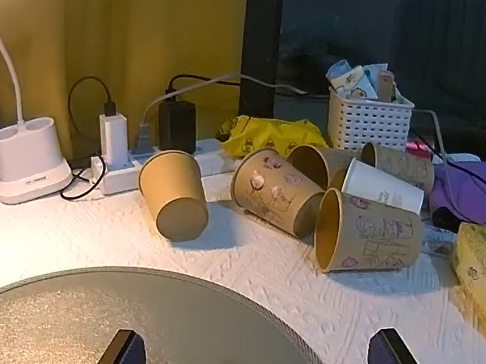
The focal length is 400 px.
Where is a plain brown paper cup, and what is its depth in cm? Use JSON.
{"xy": [169, 177], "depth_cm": 38.3}
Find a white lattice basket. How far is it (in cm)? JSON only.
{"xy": [353, 124], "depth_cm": 48.8}
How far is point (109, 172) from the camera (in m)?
0.461
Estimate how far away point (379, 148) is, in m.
0.453
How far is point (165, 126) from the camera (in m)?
0.496
